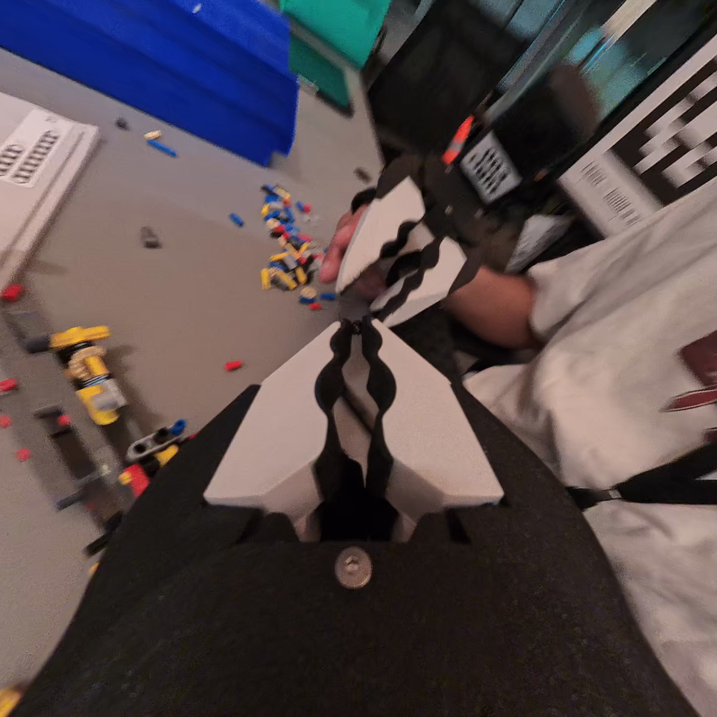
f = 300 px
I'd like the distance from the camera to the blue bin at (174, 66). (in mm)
283 millimetres

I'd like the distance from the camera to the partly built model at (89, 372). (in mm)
154 millimetres

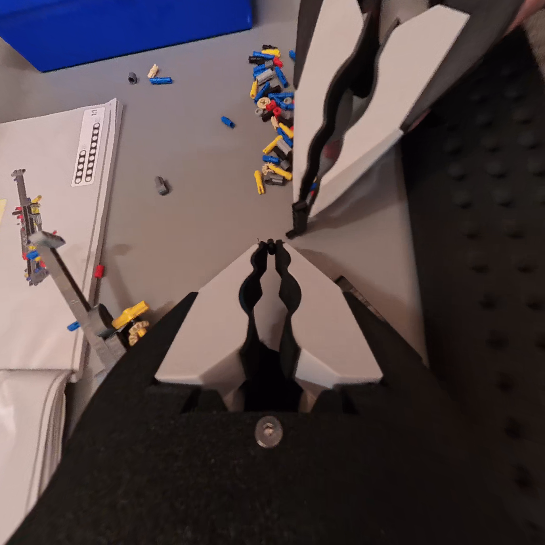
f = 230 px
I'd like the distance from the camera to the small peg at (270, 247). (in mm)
142 millimetres

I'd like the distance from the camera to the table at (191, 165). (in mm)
213 millimetres

